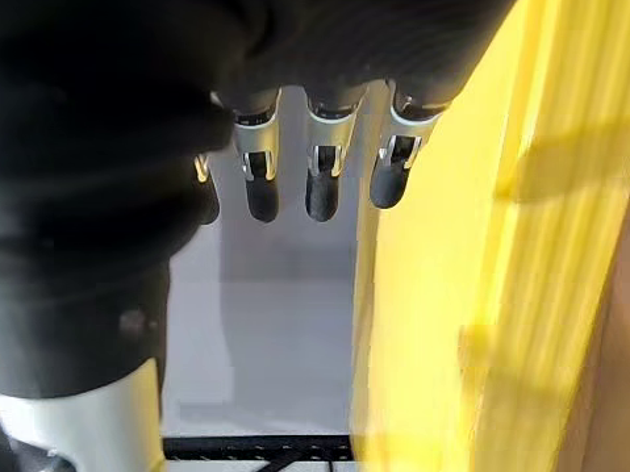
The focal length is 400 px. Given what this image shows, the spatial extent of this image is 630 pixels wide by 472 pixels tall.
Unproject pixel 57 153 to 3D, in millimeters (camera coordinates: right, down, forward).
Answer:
(-30, -10, 46)

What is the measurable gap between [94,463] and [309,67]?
87 millimetres

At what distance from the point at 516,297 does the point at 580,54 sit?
97 mm

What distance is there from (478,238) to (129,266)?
0.130 meters

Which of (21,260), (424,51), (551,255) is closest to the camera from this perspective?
(21,260)

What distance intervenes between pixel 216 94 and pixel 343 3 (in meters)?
0.025

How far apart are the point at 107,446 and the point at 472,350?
131mm

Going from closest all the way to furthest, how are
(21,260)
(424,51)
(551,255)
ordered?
(21,260)
(424,51)
(551,255)

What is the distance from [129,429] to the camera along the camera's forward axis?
73mm

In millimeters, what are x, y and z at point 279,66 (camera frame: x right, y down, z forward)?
(-7, -31, 76)

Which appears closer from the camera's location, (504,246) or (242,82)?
(242,82)

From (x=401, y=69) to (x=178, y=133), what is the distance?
1.94 inches

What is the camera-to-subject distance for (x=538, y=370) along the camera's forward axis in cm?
15.0

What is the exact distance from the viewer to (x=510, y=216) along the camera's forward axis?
141 millimetres

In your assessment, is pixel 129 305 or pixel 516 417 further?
pixel 516 417

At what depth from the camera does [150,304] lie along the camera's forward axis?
70 millimetres

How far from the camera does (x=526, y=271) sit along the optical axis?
143mm

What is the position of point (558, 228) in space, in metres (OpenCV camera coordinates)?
(0.082, -0.002, 0.140)

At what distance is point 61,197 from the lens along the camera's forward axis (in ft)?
0.162

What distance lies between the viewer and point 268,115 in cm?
14.2

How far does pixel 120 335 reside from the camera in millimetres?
64

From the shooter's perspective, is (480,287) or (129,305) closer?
(129,305)

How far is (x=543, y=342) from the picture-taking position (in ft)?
0.485
